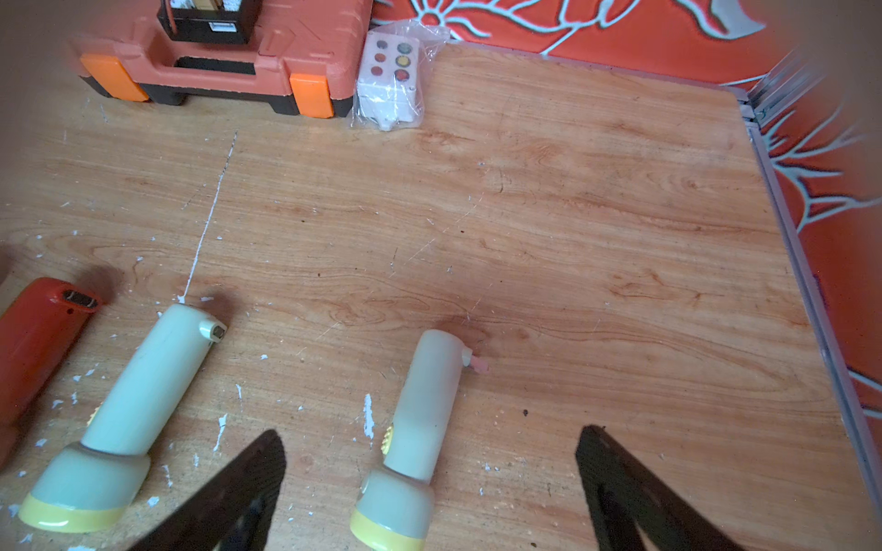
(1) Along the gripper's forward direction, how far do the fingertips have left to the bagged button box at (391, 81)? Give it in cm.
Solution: 29 centimetres
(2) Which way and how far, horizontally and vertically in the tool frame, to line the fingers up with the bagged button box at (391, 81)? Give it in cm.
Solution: Left 4 centimetres, up 11 centimetres
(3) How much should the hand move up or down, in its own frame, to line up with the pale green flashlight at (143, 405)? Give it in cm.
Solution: Down 7 centimetres
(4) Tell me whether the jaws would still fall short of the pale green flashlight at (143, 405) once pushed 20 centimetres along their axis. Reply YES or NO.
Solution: NO
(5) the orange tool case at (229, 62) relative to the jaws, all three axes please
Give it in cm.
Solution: Left 20 centimetres, up 12 centimetres, forward 29 centimetres
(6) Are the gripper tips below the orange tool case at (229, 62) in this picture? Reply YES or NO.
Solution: YES
